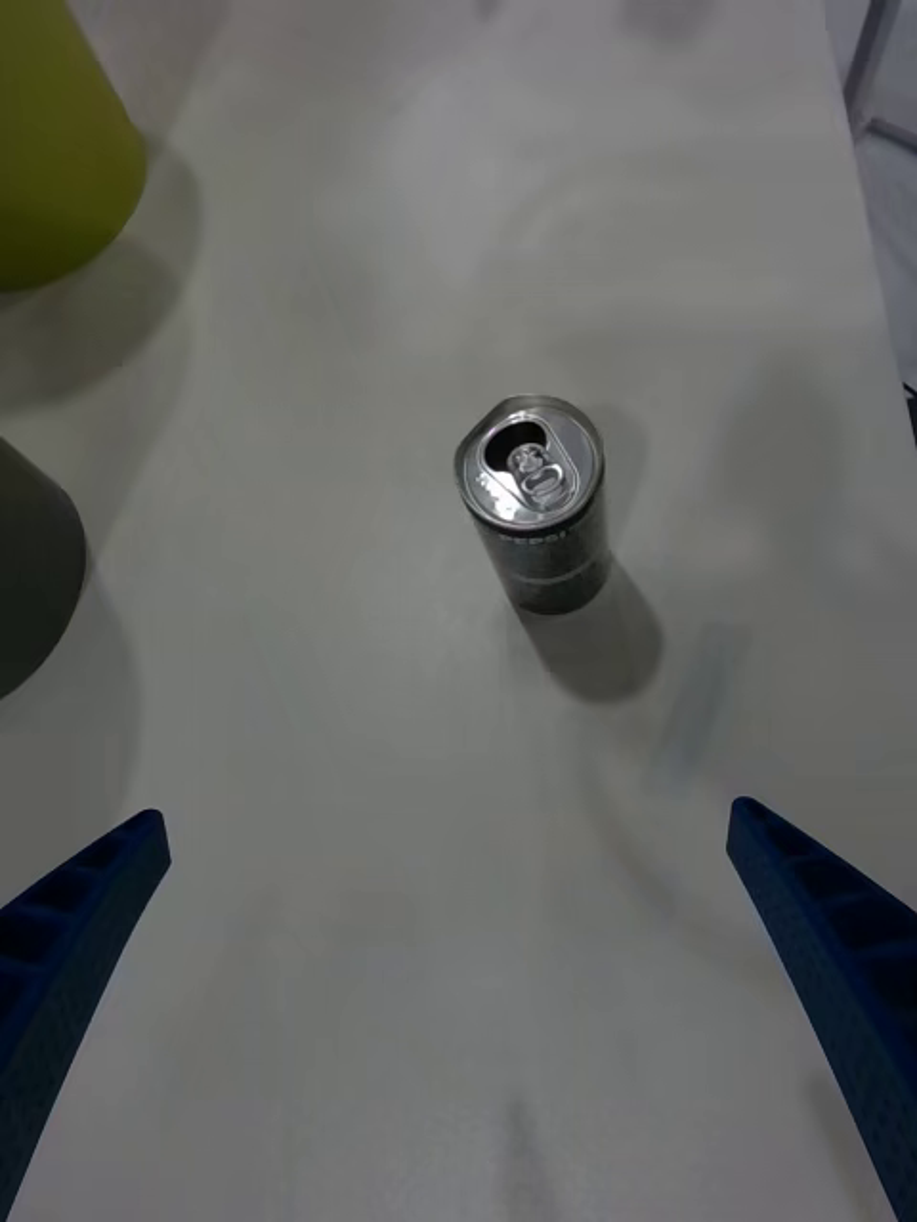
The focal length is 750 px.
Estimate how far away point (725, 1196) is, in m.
0.272
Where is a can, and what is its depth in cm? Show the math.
Pixel: (535, 485)
Edges: (469, 508), (602, 501)
Apparent span = sqrt((602 - 469)**2 + (508 - 501)**2) = 133 px
Real span ~ 4.7 cm
Depth = focal length * real span / apparent span = 750 * 4.7 / 133 = 26.5 cm
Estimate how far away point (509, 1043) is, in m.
0.302
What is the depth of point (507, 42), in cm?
46.9
